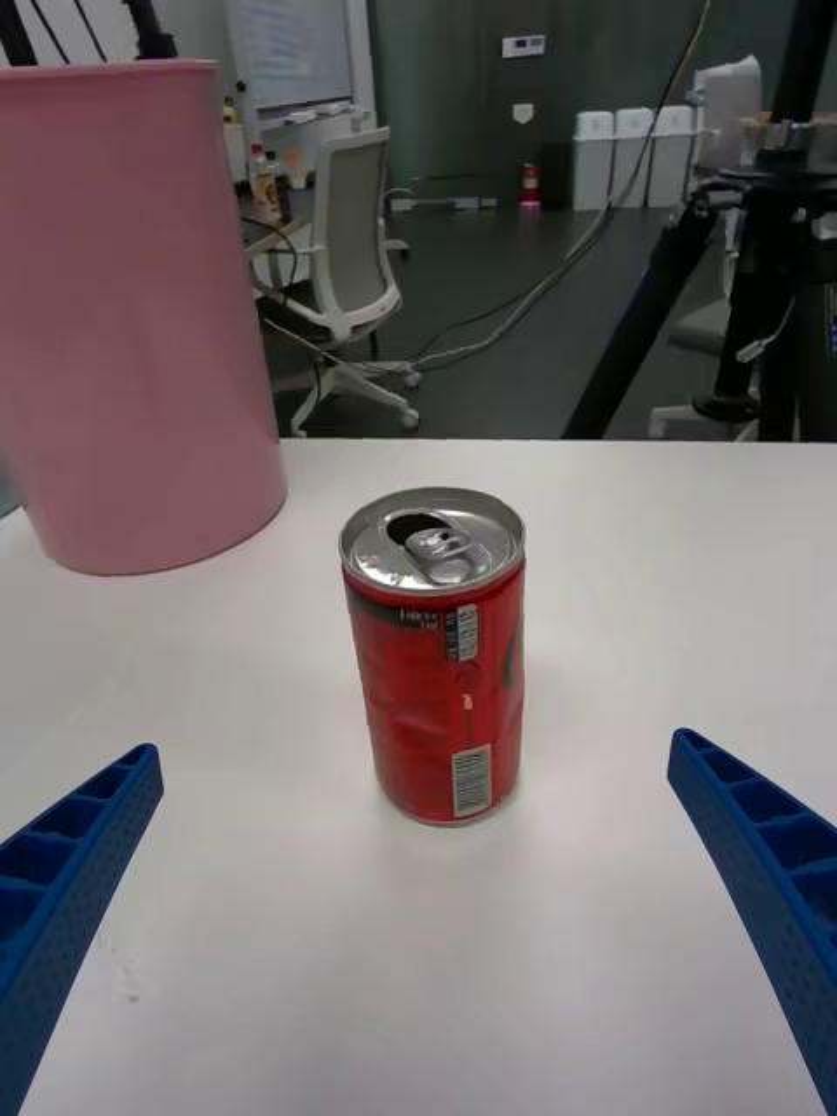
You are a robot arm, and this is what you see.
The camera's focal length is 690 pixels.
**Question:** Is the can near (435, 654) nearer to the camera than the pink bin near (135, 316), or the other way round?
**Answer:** can

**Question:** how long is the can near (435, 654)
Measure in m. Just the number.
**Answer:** 0.112

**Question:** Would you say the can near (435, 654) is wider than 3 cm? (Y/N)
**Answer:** Y

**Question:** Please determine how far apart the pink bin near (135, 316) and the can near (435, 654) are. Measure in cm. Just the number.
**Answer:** 21.6

